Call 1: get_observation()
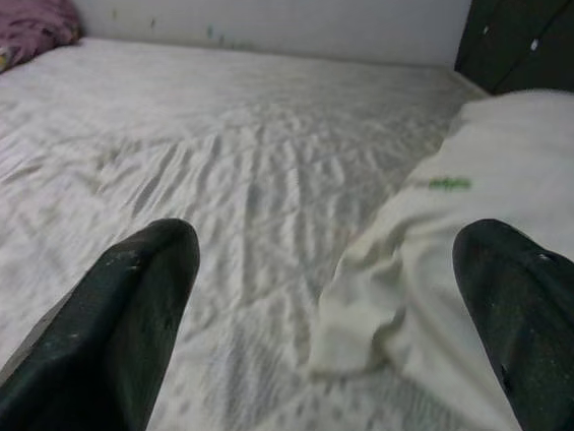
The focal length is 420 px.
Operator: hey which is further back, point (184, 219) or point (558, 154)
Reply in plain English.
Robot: From the camera's viewpoint, the farther of point (184, 219) and point (558, 154) is point (184, 219).
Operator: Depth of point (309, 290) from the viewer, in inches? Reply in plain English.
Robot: The range from the camera to point (309, 290) is 16.7 inches.
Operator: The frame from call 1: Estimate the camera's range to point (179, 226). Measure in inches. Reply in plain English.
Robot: From where the picture was taken, point (179, 226) is about 3.8 inches away.
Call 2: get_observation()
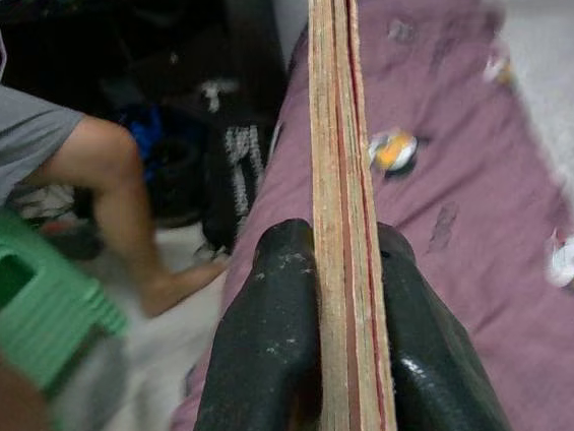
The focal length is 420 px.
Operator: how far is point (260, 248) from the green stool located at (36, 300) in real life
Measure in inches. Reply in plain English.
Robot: Point (260, 248) lies at a distance from the green stool located at (36, 300) of about 34.1 inches.
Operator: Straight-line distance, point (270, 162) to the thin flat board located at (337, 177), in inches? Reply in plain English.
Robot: Straight-line distance, point (270, 162) to the thin flat board located at (337, 177): 26.3 inches.
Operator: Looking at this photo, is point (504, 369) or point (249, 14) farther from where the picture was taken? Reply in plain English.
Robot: Comparing point (249, 14) and point (504, 369), the more distant object is point (249, 14).
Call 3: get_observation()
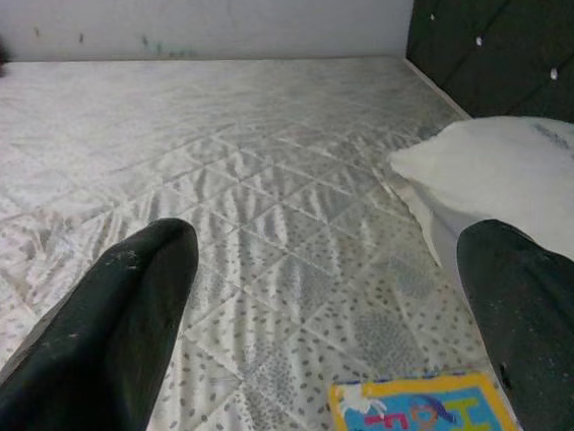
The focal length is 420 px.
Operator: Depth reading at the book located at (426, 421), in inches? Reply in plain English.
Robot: By my estimate, the book located at (426, 421) is 15.9 inches from the camera.
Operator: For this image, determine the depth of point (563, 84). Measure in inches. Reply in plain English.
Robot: In camera coordinates, point (563, 84) has a depth of 27.2 inches.
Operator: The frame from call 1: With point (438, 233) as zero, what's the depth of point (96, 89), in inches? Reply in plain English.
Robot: Relative to point (438, 233), point (96, 89) is further back by 23.1 inches.
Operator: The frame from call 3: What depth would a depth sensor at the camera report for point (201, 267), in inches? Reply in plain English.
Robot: Measured from the camera, point (201, 267) is 22.5 inches away.
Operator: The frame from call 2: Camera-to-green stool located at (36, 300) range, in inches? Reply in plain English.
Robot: The estimated depth of the green stool located at (36, 300) from the camera is 31.4 inches.
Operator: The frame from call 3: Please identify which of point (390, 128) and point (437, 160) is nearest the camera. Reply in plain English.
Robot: Comparing how far point (390, 128) and point (437, 160) are from the camera, the nearer is point (437, 160).
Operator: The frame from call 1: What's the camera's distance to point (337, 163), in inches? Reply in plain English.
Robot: Point (337, 163) lies at roughly 27.1 inches from the camera.
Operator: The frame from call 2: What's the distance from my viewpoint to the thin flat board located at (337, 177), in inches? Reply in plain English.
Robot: Relative to the camera, the thin flat board located at (337, 177) sits at a depth of 3.1 inches.
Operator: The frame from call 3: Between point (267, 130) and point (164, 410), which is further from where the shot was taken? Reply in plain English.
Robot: Depth comparison of point (164, 410) and point (267, 130): the farther is point (267, 130).
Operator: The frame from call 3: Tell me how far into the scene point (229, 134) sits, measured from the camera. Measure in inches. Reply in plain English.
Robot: Point (229, 134) lies at roughly 34.8 inches from the camera.
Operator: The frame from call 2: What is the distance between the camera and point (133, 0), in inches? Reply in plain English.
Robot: In camera coordinates, point (133, 0) has a depth of 34.5 inches.
